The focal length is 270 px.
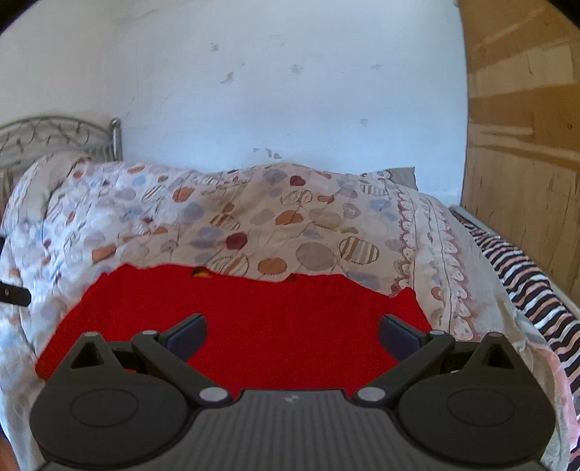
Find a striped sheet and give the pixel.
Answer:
(537,286)

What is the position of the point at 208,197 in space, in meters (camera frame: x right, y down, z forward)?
(-0.216, -0.138, 0.648)

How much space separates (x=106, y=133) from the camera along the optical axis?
1.49 m

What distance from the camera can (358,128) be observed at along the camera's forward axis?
135.1cm

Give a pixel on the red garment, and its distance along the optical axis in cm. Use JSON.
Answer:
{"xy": [254, 319], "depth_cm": 30.9}

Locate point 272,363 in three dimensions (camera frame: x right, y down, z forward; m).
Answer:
(-0.020, 0.110, 0.248)

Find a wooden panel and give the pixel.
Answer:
(522, 145)

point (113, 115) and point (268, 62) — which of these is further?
point (113, 115)

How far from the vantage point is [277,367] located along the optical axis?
0.24 meters

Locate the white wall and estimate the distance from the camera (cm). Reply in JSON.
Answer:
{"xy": [290, 91], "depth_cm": 133.1}

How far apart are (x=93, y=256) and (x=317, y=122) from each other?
1.30m

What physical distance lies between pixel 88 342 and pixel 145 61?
2.14m

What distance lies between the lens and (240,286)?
0.37 meters

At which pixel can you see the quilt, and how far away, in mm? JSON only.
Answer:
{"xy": [254, 217], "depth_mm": 631}

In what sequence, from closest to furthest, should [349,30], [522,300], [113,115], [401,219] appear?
[522,300]
[401,219]
[349,30]
[113,115]

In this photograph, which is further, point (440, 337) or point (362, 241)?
point (362, 241)

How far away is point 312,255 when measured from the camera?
48.8 centimetres

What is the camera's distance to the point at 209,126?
149.5 cm

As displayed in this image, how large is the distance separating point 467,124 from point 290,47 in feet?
3.65

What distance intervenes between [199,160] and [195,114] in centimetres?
30.8

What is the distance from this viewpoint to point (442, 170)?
4.376ft

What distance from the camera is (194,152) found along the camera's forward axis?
1.58m
